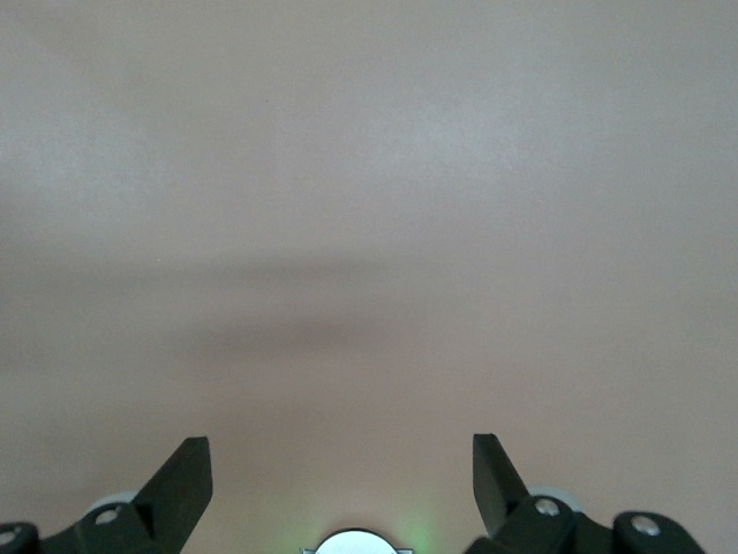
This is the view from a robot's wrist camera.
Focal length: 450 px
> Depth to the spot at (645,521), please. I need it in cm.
9.5
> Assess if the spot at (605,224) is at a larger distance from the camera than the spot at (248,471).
no
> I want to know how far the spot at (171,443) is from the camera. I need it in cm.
71.6
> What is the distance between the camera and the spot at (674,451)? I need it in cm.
69.0
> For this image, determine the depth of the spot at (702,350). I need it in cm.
65.5
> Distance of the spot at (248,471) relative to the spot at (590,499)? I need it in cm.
55.8
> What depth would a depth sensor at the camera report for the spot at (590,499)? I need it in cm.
71.5
